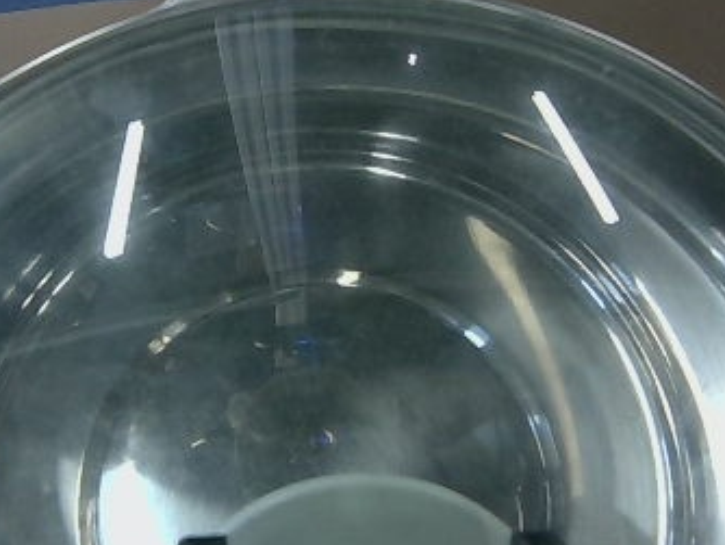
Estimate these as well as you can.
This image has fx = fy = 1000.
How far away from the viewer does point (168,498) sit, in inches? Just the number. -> 10.7
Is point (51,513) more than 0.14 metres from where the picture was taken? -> yes
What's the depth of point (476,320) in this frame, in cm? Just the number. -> 27.2
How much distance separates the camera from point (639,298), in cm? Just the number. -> 23.9
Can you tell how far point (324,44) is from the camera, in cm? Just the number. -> 20.8
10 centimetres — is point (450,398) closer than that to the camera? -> no
